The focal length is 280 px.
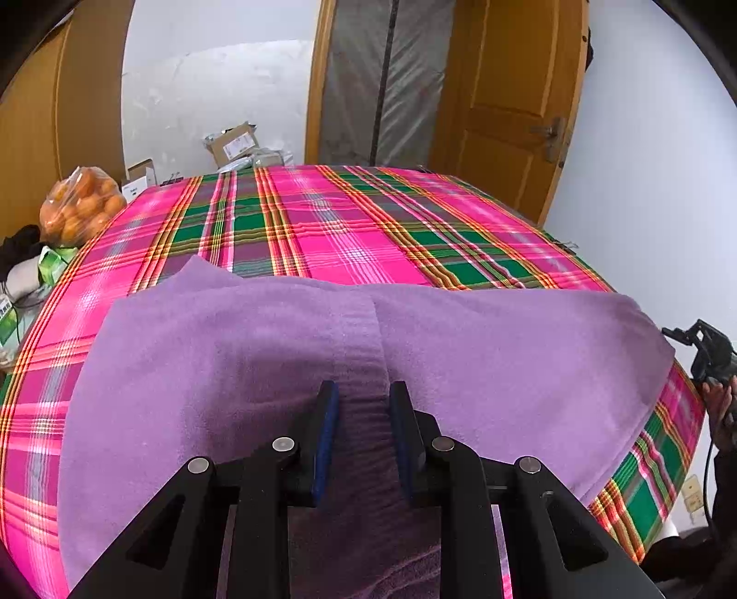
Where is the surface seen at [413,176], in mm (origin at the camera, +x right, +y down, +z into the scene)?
(103, -313, 572)

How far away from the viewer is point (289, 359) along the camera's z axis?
136mm

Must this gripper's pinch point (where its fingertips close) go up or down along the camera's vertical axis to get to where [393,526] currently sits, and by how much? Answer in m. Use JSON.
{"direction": "down", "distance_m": 0.052}

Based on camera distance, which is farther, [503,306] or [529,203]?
[529,203]

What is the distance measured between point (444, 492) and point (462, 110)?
1.711 m

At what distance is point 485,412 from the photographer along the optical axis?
141 mm

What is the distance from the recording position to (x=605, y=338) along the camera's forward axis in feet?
0.645

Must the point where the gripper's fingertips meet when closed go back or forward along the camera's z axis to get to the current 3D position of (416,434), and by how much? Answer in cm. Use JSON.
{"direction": "back", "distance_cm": 4.4}

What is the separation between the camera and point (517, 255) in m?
0.326

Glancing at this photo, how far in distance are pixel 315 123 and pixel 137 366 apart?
4.516ft

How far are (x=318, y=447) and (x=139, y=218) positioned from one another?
0.448m

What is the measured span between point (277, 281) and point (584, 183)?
1156 mm

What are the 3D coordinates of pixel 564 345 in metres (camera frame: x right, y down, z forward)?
(0.155, 0.022, 0.184)

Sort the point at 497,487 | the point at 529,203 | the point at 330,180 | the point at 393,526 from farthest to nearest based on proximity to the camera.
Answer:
the point at 529,203 > the point at 330,180 > the point at 393,526 > the point at 497,487

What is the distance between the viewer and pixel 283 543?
0.048m

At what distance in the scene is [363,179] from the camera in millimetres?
492

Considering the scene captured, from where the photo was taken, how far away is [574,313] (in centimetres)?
21.3

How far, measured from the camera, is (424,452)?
0.256ft

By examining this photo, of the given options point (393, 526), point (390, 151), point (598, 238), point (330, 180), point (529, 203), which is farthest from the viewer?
point (390, 151)

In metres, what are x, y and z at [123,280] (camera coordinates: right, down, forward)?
(-0.239, -0.036, 0.201)

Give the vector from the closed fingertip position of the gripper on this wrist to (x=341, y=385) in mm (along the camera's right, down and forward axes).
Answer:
(-12, -2, 2)

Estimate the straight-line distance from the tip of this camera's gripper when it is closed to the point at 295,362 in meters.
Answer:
0.037

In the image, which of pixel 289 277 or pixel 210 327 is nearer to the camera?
pixel 210 327

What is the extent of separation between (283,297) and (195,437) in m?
0.093

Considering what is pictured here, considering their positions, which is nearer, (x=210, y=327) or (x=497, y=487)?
(x=497, y=487)

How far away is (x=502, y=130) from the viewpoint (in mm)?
957

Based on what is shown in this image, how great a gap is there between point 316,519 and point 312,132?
1.440 m
